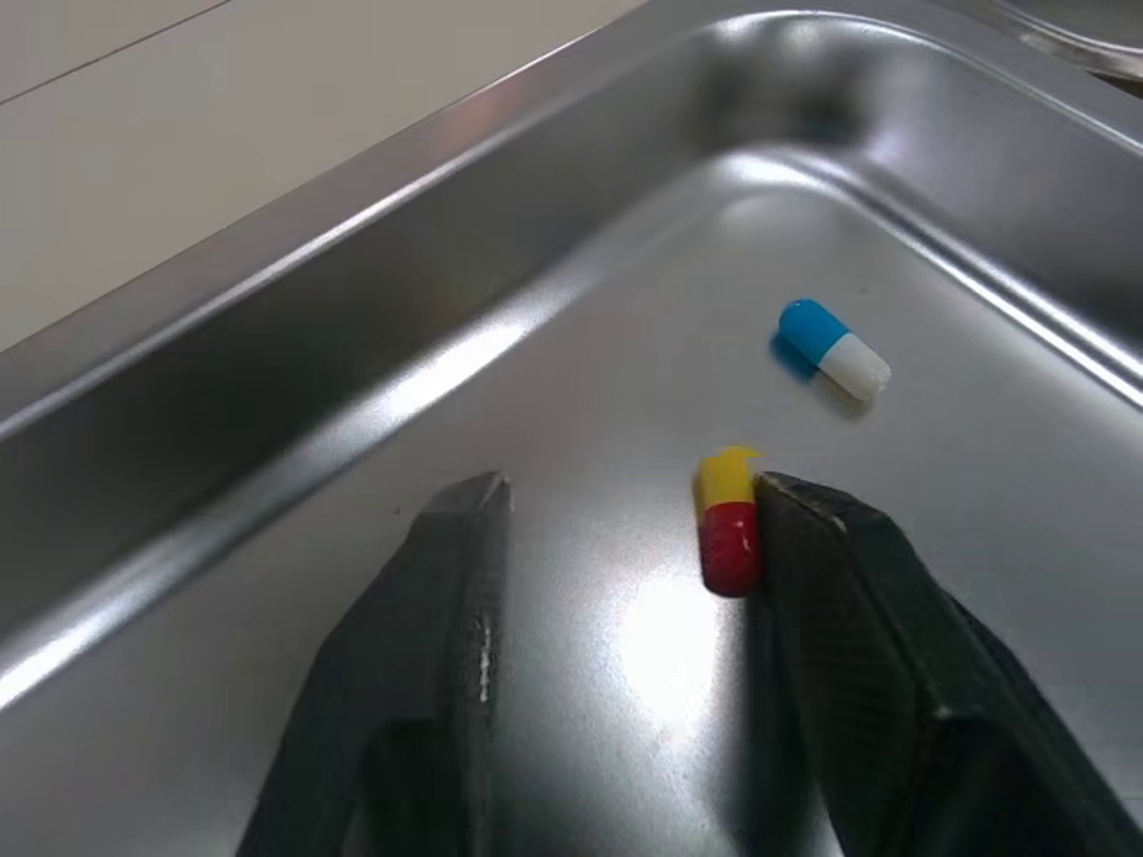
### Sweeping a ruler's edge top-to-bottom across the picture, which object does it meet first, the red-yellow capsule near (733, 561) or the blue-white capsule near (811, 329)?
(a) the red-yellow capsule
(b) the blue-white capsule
(b)

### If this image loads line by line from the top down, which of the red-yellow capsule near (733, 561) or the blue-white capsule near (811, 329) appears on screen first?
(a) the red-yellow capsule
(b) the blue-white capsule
(b)

